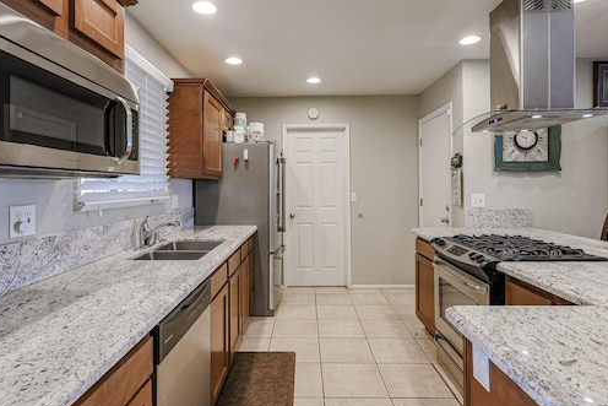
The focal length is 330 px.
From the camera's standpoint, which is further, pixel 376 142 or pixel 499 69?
pixel 376 142

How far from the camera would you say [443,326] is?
2.31 m

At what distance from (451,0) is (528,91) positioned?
729mm

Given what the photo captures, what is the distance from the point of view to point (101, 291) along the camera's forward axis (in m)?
1.27

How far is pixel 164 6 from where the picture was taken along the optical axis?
6.57 ft

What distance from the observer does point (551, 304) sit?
1.42m

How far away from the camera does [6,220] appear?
1.24 meters

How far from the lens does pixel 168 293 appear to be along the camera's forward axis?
124 cm

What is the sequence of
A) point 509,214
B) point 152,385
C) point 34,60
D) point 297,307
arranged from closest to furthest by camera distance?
point 34,60 → point 152,385 → point 509,214 → point 297,307

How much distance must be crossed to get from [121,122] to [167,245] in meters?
1.28

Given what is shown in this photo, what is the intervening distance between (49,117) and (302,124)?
3.41 meters

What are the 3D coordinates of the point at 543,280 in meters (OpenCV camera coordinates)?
(1.00, 0.32, 1.43)

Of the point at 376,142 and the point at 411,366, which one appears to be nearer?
the point at 411,366

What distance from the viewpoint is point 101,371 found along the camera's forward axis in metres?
0.77

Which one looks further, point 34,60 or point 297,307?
point 297,307

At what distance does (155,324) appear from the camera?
107cm

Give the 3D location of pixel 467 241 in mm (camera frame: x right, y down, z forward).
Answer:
(1087, 244, 2250)

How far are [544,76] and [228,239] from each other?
231 cm

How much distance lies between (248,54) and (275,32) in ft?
1.57

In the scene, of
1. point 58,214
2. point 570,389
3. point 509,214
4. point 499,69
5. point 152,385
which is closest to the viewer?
point 570,389

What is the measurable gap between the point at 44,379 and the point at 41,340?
224 millimetres

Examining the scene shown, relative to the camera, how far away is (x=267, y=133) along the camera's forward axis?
163 inches

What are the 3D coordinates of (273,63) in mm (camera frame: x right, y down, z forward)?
(-285, -1309, 2992)
